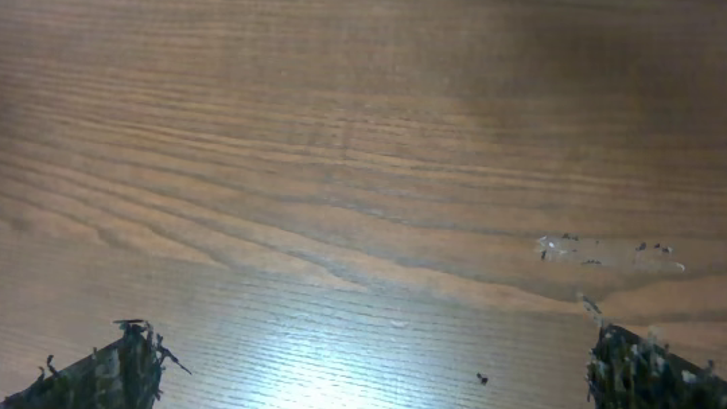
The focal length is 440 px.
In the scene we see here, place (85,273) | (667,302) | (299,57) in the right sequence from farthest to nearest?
(85,273)
(299,57)
(667,302)

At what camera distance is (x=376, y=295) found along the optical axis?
0.927 feet

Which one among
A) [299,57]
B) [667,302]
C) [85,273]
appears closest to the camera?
[667,302]

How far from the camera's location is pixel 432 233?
27.7cm

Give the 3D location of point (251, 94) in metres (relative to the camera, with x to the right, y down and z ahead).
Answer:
(-0.078, -0.076, 0.304)

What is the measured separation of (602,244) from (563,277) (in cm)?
3.0

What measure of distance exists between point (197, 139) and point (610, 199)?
10.78 inches

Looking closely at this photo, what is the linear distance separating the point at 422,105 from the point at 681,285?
0.186 m

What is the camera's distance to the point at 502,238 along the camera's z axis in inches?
10.59

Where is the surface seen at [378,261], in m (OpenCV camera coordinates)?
(0.010, 0.037, 0.283)

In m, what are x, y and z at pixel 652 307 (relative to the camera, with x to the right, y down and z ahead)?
(0.168, 0.060, 0.251)

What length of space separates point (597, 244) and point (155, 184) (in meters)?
0.298

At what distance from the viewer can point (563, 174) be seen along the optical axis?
264 millimetres

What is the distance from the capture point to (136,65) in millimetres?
323

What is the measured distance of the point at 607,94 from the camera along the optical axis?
261 mm

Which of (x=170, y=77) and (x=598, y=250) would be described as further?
(x=170, y=77)

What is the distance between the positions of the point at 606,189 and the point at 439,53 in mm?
132

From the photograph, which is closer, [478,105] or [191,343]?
[478,105]

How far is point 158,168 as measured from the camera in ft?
1.038

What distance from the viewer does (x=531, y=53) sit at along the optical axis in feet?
0.886

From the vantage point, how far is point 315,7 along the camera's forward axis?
29.8 cm

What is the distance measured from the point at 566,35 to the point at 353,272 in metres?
0.198
